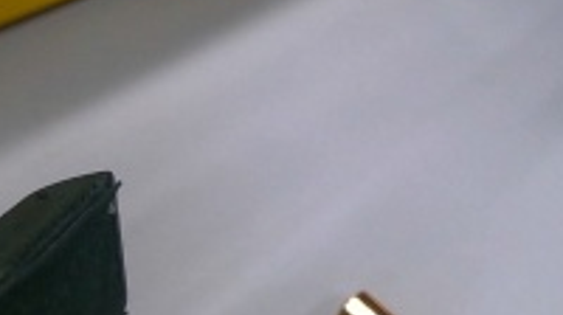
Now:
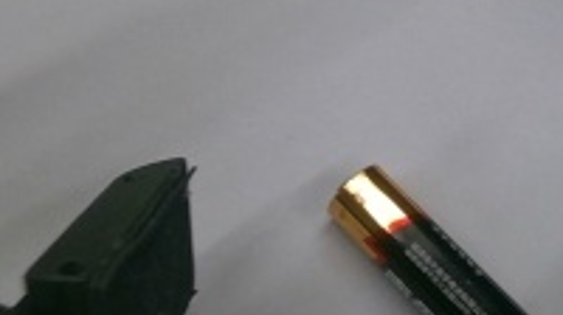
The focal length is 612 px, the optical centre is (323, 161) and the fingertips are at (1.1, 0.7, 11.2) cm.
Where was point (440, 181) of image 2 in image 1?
[418, 299]
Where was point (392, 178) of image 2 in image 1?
[378, 299]
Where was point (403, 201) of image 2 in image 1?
out of view
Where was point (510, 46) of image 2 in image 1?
[464, 186]
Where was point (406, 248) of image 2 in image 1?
out of view
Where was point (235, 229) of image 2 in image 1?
out of view
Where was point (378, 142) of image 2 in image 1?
[368, 271]
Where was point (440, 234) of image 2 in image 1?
out of view
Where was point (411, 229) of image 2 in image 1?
out of view
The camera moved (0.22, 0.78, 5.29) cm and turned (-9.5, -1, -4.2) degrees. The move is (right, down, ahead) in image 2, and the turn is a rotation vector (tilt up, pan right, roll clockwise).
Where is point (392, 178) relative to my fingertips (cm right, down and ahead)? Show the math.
Match in image 1: (378, 299)
Lens distortion: small
Corrected for the turn = (378, 299) rotated by (9.5, 1, 4.2) degrees = (381, 199)
Disparity in y = 199 - 178 = 21 px
Pixels from centre = 199 - 161 = 38 px
Depth = (focal length * move down - pixels from centre * move ahead) / disparity = (612 * 0.78 - 38 * 5.29) / 21 = (477.36 - 201.02) / 21 = 276.34 / 21 = 13.2 cm
Right of the camera = (x - centre x) * depth / focal length = (392 - 323) * 13.2 / 612 = 1.5 cm
Down from the camera = (y - centre y) * depth / focal length = (178 - 161) * 13.2 / 612 = 0.4 cm
Offset = (right, down, depth) - fingertips = (1.5, 0.4, 13.2) - (1.1, 0.7, 11.2) = (0.4, -0.3, 2.0) cm
Between the fingers? no
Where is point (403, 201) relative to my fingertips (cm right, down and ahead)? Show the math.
Match in image 1: out of view, so can't triangulate
Estimated depth ≈ 12.4 cm
Right of the camera = (x - centre x) * depth / focal length = (403 - 323) * 12.4 / 612 = 1.6 cm
Down from the camera = (y - centre y) * depth / focal length = (201 - 161) * 12.4 / 612 = 0.8 cm
Offset = (right, down, depth) - fingertips = (1.6, 0.8, 12.4) - (1.1, 0.7, 11.2) = (0.5, 0.1, 1.2) cm
Between the fingers? maybe
